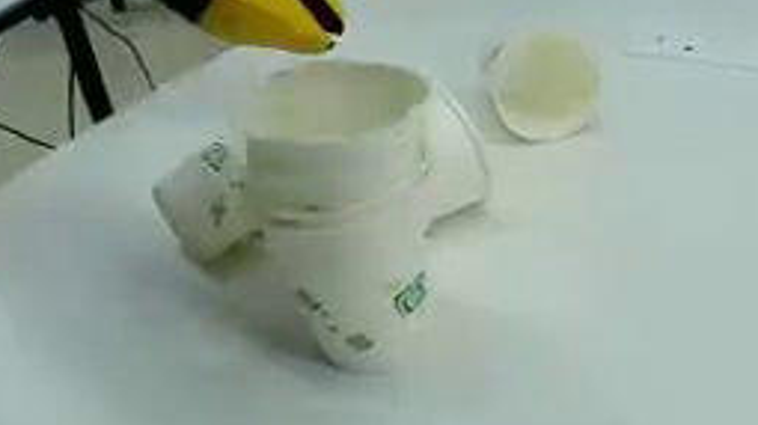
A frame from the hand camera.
The white paper cup at (545, 75) has a width of 75 millimetres.
